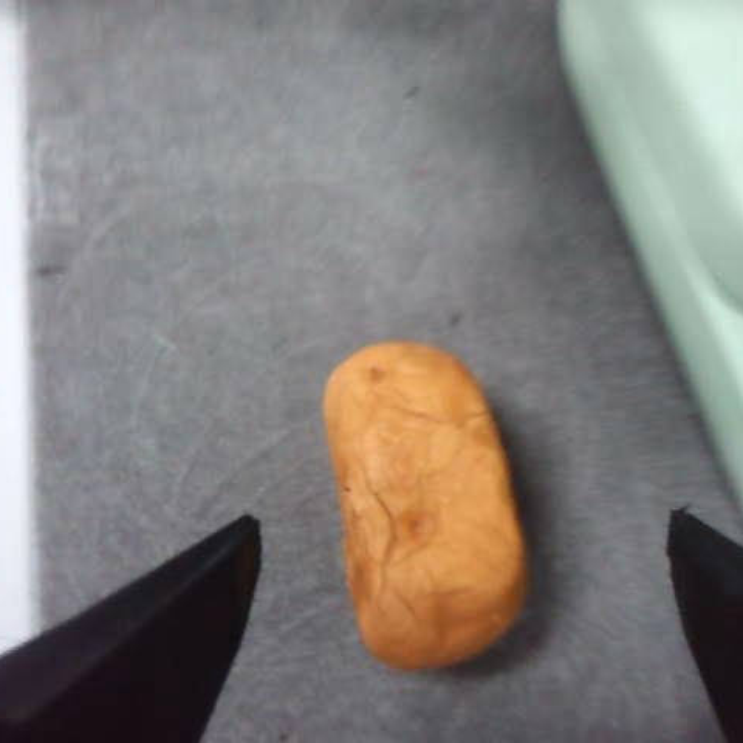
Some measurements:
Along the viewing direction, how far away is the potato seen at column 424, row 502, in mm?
182 mm
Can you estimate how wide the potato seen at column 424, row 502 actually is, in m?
0.046 m
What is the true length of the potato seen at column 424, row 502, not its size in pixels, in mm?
90 mm
